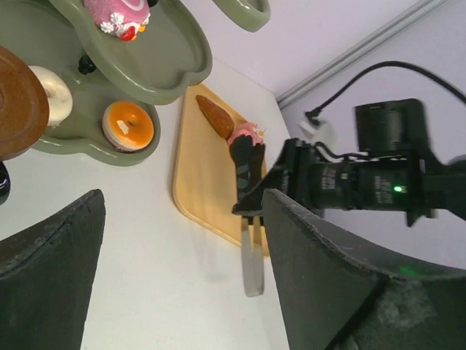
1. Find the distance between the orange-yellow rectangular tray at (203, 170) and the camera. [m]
0.574 meters
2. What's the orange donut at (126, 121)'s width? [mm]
69 millimeters
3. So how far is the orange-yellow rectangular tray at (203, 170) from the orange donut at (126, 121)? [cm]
17.7 centimeters
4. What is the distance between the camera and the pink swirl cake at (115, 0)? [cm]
31.7 centimeters
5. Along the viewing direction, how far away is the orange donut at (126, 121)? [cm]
44.8 centimeters
